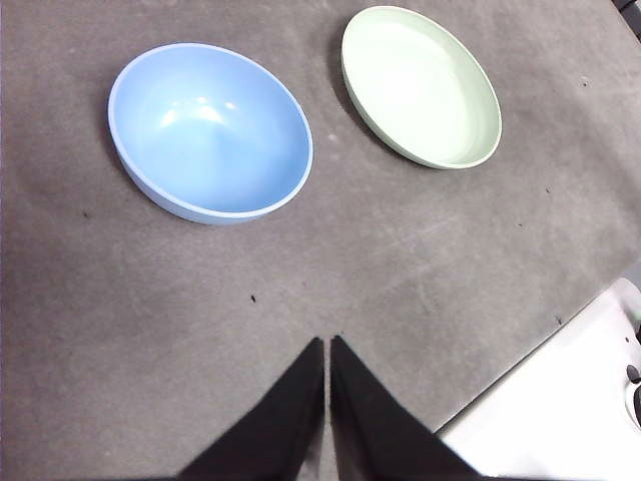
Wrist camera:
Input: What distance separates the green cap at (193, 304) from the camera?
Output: Green cap not visible
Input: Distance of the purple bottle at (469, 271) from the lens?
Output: Not found
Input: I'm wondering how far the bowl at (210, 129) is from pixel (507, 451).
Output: 35.4 centimeters
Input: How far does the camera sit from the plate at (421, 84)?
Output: 50.7 centimeters
